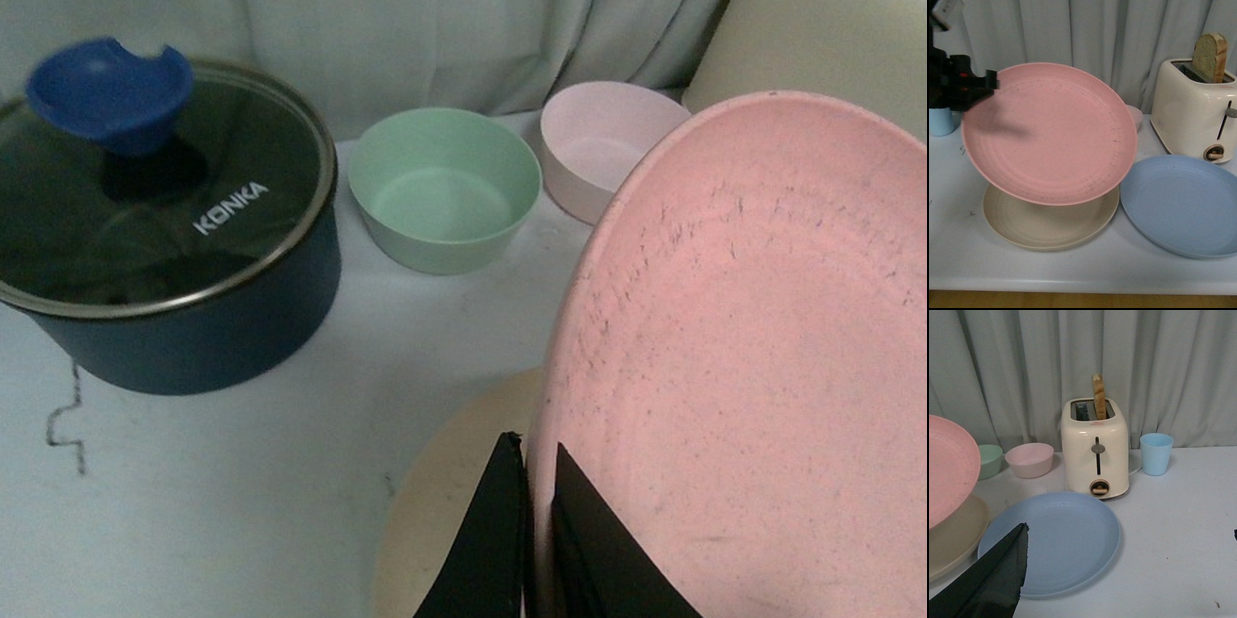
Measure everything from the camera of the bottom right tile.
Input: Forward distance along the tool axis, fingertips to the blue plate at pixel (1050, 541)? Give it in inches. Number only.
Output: 9.4
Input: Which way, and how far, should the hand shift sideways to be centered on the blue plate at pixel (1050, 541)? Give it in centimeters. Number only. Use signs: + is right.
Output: -9.6
